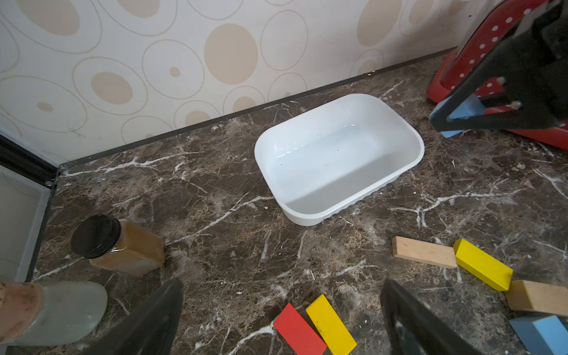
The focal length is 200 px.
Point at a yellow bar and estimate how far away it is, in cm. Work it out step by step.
Position in the image: (332, 329)
Edges: (320, 334), (341, 320)
Size in pixels = √((341 - 320)² + (334 - 320)²) = 25 px
Real size ≈ 2.9 cm
Depth = focal length × real size / size in pixels = 200 × 2.9 / 25 = 23.2 cm
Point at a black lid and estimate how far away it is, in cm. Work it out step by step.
Position in the image: (95, 237)
Edges: (76, 228), (115, 243)
Size in pixels = √((115 - 76)² + (243 - 228)²) = 42 px
Real size ≈ 4.4 cm
Depth = focal length × real size / size in pixels = 200 × 4.4 / 42 = 21.0 cm
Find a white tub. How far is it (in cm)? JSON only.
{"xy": [332, 154], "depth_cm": 37.2}
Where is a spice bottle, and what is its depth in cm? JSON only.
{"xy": [119, 245], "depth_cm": 22.2}
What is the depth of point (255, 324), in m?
0.252
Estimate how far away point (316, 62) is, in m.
0.466
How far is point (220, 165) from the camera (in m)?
0.378
